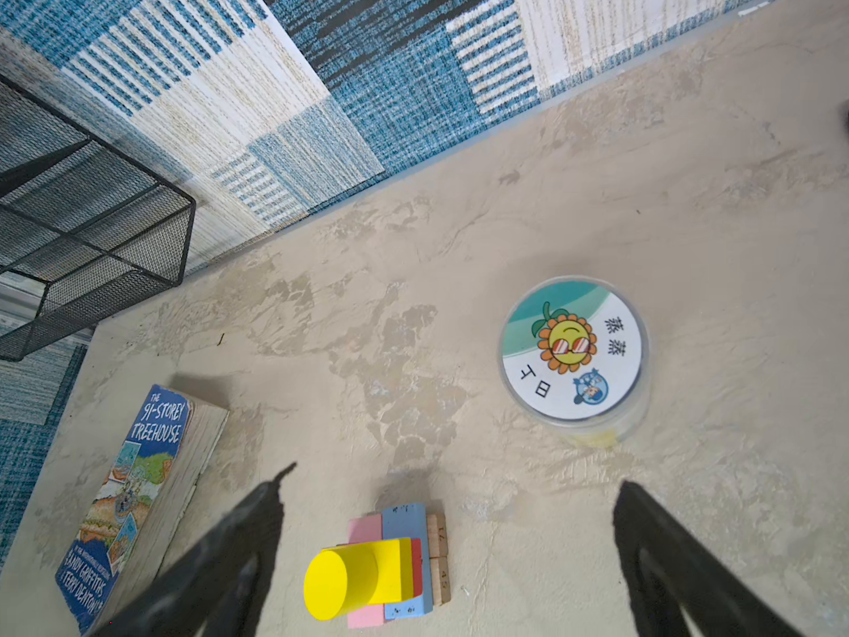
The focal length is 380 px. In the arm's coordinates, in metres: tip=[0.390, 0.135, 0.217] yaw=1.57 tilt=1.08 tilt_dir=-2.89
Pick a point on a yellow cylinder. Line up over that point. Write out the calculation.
Yellow cylinder: pixel (342, 571)
Where the gripper would land: (577, 530)
Offset right in the picture ≈ -0.116 m
Offset up in the picture ≈ -0.018 m
Picture right, in the arm's axes = (cos(yaw), sin(yaw)) = (cos(1.57), sin(1.57)) = (0.001, 1.000)
Picture up, in the arm's axes = (-sin(yaw), cos(yaw)) = (-1.000, 0.001)
Move = offset right × picture right + offset up × picture up = -0.116 × (0.001, 1.000) + (-0.018) × (-1.000, 0.001) = (0.018, -0.116) m
New position = tip + move = (0.390, 0.135) + (0.018, -0.116) = (0.408, 0.019) m
Distance to move = √(0.018² + (-0.116)²) = 0.117 m
Already lined up (within 0.02 m)? 0.117 ≥ 0.02, so no
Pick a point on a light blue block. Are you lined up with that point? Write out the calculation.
Light blue block: pixel (403, 519)
Where the gripper would land: (577, 530)
Offset right in the picture ≈ -0.113 m
Offset up in the picture ≈ 0.008 m
Picture right, in the arm's axes = (cos(yaw), sin(yaw)) = (cos(1.57), sin(1.57)) = (0.001, 1.000)
Picture up, in the arm's axes = (-sin(yaw), cos(yaw)) = (-1.000, 0.001)
Move = offset right × picture right + offset up × picture up = -0.113 × (0.001, 1.000) + 0.008 × (-1.000, 0.001) = (-0.008, -0.113) m
New position = tip + move = (0.390, 0.135) + (-0.008, -0.113) = (0.382, 0.022) m
Distance to move = √((-0.008)² + (-0.113)²) = 0.113 m
Lined up (within 0.02 m)? 0.113 ≥ 0.02, so no
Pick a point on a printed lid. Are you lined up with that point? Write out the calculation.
Printed lid: pixel (573, 332)
Where the gripper would land: (577, 530)
Offset right in the picture ≈ 0.028 m
Offset up in the picture ≈ 0.087 m
Picture right, in the arm's axes = (cos(yaw), sin(yaw)) = (cos(1.57), sin(1.57)) = (0.001, 1.000)
Picture up, in the arm's axes = (-sin(yaw), cos(yaw)) = (-1.000, 0.001)
Move = offset right × picture right + offset up × picture up = 0.028 × (0.001, 1.000) + 0.087 × (-1.000, 0.001) = (-0.087, 0.028) m
New position = tip + move = (0.390, 0.135) + (-0.087, 0.028) = (0.303, 0.163) m
Distance to move = √((-0.087)² + 0.028²) = 0.091 m
Lined up (within 0.02 m)? 0.091 ≥ 0.02, so no
